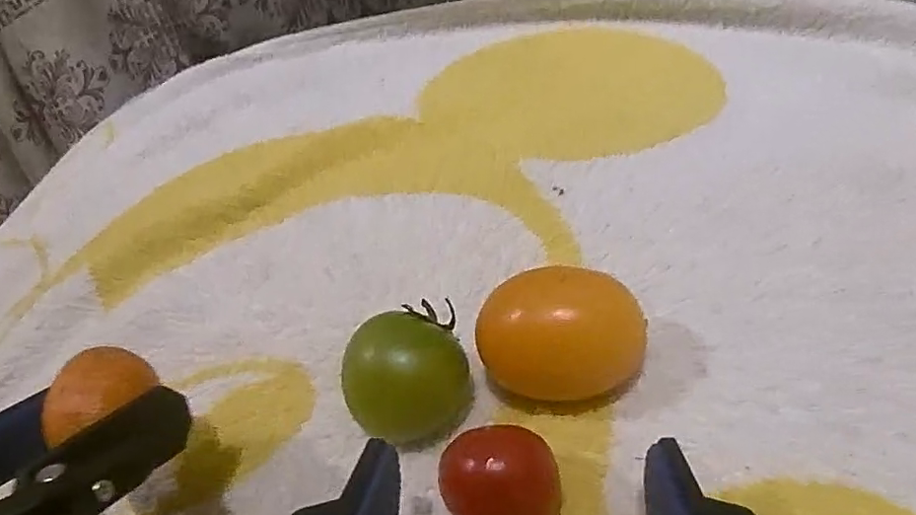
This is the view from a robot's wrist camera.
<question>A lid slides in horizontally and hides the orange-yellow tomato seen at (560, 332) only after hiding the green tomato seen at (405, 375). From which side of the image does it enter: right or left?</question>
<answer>left</answer>
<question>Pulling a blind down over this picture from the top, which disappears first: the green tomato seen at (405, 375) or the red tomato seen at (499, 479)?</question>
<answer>the green tomato</answer>
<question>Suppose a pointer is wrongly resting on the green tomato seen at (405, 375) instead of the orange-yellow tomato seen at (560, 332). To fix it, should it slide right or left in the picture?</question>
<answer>right</answer>
